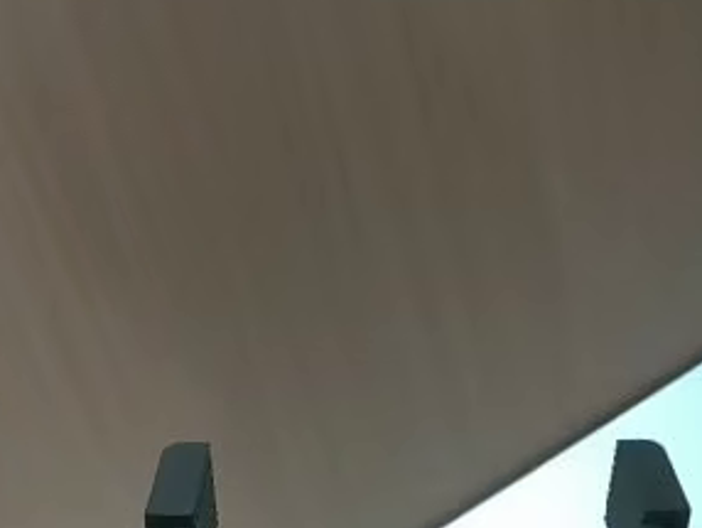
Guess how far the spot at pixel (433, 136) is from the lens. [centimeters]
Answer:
Depth: 42.9cm.
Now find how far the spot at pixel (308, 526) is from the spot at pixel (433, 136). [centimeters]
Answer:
My estimate is 18.5cm.
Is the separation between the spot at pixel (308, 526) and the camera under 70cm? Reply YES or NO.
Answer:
YES
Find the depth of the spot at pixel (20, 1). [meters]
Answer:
The depth is 0.334m.
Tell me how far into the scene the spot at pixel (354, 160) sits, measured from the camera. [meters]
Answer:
About 0.412m from the camera.
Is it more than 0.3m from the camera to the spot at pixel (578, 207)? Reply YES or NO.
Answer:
YES
